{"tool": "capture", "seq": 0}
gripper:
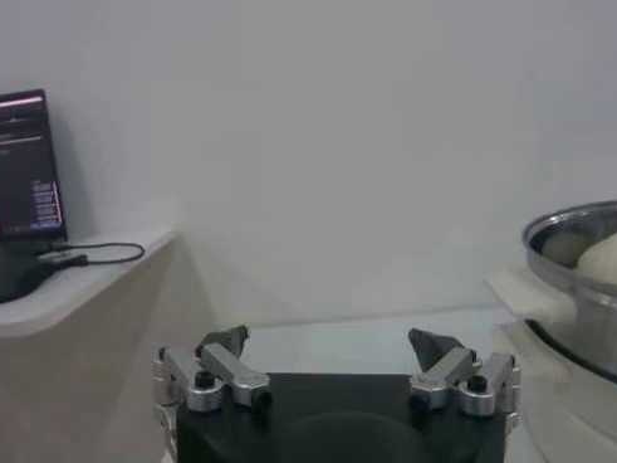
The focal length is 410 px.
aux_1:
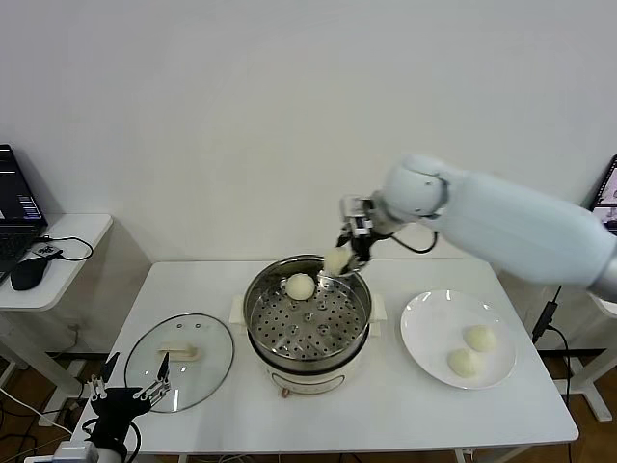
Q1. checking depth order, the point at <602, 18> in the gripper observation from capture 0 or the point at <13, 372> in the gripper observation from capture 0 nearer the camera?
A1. the point at <602, 18> in the gripper observation from capture 0

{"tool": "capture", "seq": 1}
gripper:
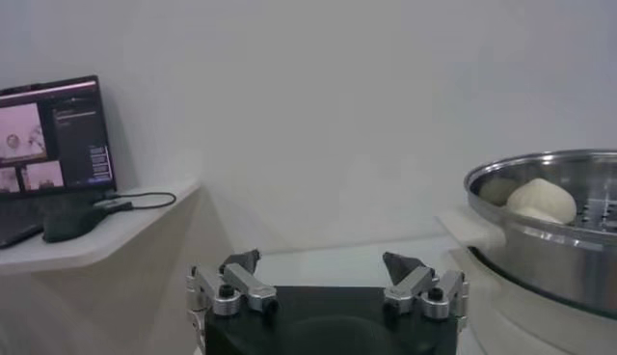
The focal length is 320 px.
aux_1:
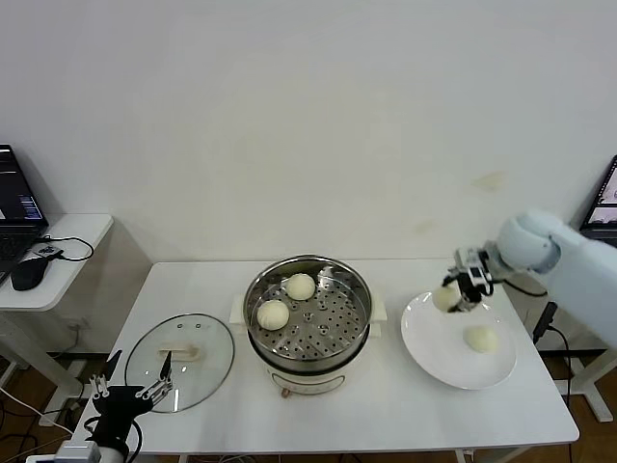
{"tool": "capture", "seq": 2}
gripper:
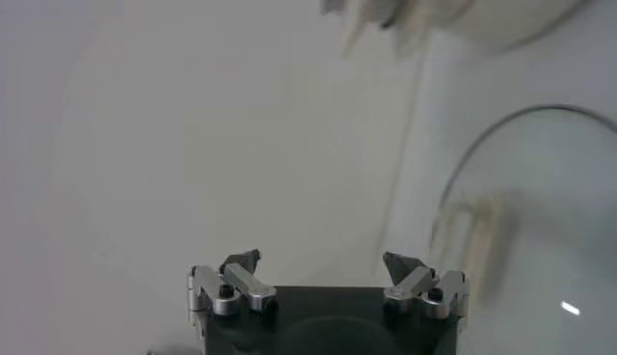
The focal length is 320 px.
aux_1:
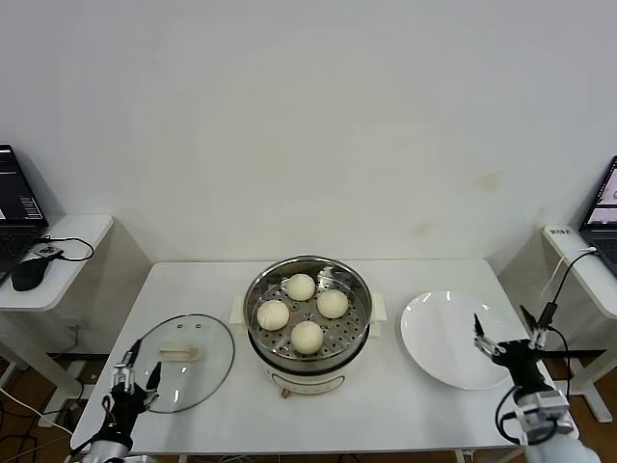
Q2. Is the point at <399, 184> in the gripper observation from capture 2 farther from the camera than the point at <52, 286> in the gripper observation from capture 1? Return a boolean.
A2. false

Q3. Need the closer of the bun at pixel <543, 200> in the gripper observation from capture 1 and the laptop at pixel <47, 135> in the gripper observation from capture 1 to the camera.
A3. the bun

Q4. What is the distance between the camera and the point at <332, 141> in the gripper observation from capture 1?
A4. approximately 69.5 centimetres

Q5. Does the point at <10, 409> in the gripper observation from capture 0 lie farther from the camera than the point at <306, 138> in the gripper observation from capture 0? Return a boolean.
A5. true

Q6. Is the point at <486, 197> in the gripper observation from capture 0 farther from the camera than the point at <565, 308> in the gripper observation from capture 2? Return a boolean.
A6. true

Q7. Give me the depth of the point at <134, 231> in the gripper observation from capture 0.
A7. approximately 72.3 centimetres

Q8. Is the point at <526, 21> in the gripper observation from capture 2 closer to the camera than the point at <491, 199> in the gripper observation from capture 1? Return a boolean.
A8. true

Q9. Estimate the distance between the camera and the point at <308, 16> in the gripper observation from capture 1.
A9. approximately 64.1 centimetres

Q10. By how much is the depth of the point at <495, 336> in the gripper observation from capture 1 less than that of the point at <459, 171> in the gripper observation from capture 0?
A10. 30.4 centimetres

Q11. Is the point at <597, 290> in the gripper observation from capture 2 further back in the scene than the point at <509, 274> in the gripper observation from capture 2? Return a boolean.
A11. false

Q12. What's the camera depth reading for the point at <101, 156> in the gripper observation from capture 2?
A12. approximately 67.3 centimetres

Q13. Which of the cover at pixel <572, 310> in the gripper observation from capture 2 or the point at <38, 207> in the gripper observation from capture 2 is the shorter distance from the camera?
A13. the cover at pixel <572, 310> in the gripper observation from capture 2

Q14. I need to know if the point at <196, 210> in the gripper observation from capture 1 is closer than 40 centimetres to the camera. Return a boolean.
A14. false

